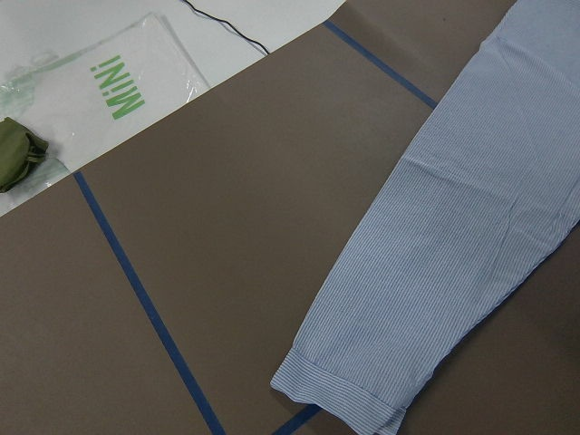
Operator: How much more remote from the camera is pixel x=55, y=140 than pixel x=549, y=164? No need to be exact.
Robot: 9 in
Operator: Would pixel x=339, y=340 be farther from the viewpoint than pixel x=257, y=149? Reply YES or NO.
Robot: NO
Operator: At what distance from the camera does pixel x=103, y=166 appear? No need to be exact.
Robot: 21 in
Operator: please estimate depth for pixel x=123, y=235
No need to be exact.
Robot: 19 in
Operator: Work out how far pixel x=485, y=37 is from pixel x=257, y=149. No need to be exact.
Robot: 13 in
